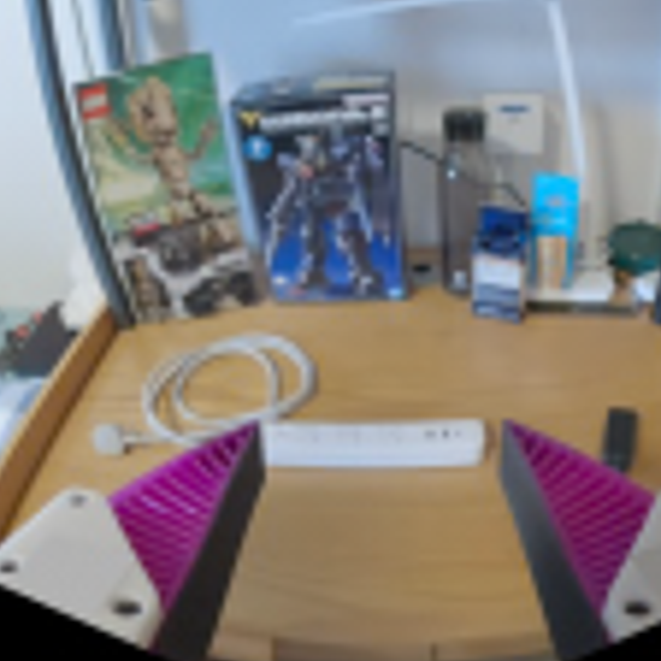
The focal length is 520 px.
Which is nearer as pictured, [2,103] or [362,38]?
[362,38]

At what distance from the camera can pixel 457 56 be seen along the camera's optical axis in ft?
2.119

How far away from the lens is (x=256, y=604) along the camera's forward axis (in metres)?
0.404

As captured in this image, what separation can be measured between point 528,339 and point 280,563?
0.399 m

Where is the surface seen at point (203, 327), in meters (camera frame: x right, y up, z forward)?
(-0.183, 0.000, 0.733)

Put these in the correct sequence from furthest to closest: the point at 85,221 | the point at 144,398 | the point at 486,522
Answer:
1. the point at 85,221
2. the point at 144,398
3. the point at 486,522

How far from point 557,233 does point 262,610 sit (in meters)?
0.541

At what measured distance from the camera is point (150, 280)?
0.716m

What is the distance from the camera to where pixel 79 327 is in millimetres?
907

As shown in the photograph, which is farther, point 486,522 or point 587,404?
point 587,404

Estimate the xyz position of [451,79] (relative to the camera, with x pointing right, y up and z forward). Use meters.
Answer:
(0.174, 0.359, 0.669)

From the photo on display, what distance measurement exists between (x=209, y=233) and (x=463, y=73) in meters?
0.430

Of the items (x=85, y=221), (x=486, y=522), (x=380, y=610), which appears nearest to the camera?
(x=380, y=610)

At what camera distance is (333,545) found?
17.54 inches

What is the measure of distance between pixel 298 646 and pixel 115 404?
392 mm

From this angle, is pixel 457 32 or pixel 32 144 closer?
pixel 457 32

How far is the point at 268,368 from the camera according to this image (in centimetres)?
63.6

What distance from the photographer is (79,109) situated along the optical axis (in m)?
0.567

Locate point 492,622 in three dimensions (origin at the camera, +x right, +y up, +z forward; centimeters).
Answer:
(12.3, -24.9, 35.8)

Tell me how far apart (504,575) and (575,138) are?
50.8 cm

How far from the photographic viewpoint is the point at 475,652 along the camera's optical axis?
1.158 feet

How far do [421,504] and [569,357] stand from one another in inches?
10.46

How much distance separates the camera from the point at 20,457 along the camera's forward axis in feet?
1.719
